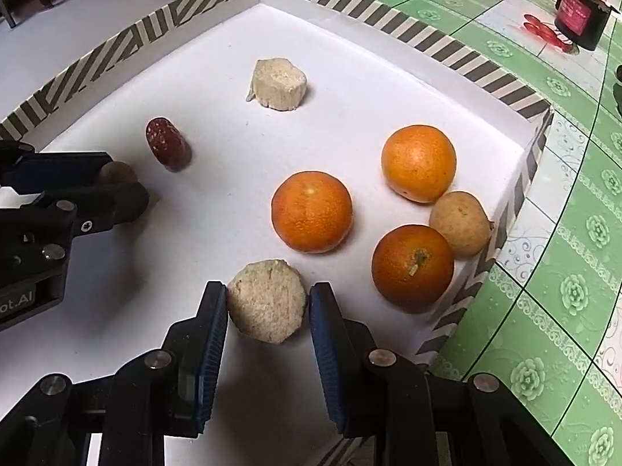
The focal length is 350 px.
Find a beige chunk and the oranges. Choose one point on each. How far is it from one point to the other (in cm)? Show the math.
Beige chunk: pixel (266, 308), depth ≈ 11.3 cm
Oranges: pixel (311, 212), depth ≈ 12.7 cm
Offset in the image plane ≈ 3.5 cm
Depth offset = 12.7 − 11.3 = 1.4 cm
Total distance = √(offset in the image plane² + depth offset²) = √(3.5² + 1.4²) = 3.8 cm
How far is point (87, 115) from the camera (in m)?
0.20
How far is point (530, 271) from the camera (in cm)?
13.0
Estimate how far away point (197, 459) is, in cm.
10.4
